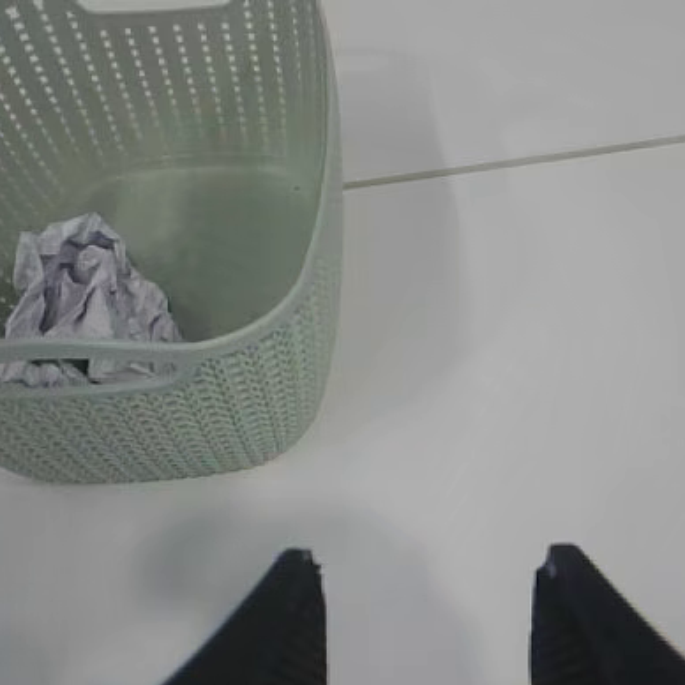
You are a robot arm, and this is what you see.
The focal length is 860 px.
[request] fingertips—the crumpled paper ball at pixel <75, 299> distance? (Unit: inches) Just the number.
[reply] 9.8
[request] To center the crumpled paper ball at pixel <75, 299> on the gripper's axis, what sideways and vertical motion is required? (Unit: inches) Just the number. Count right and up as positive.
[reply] [-5.0, -1.2]
